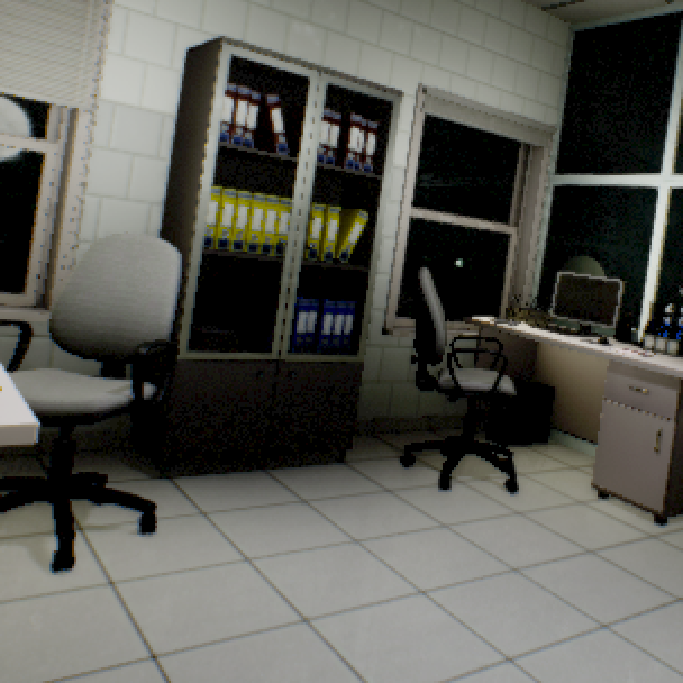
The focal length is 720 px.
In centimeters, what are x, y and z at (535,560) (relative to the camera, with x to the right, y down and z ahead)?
(90, 97, 329)

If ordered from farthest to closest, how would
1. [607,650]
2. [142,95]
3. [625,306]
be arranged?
[625,306], [142,95], [607,650]

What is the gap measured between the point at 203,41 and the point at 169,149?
2.10ft

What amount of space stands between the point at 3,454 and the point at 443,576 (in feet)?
7.61

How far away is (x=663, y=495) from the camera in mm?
3782

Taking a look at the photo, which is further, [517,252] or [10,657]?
[517,252]

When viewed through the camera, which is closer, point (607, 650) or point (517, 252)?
point (607, 650)

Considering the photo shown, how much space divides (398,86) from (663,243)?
2.12m

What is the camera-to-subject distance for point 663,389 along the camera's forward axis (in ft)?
12.4

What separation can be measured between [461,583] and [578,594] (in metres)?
0.49

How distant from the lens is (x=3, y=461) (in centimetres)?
399

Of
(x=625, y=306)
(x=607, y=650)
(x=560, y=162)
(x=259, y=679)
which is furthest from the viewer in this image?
(x=560, y=162)

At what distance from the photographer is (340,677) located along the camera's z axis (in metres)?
2.37

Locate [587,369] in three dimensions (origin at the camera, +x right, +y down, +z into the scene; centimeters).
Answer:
(178, 19, 501)

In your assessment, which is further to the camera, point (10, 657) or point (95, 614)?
point (95, 614)

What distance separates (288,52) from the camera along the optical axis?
4.30 metres

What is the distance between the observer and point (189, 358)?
3.82 metres

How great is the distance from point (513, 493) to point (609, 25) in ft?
11.7

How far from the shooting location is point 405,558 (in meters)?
3.22

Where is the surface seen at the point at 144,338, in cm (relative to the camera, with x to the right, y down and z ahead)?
(-81, -4, 331)

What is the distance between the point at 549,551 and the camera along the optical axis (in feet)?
11.2

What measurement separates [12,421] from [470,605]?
6.22ft

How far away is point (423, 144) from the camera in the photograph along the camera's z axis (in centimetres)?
510
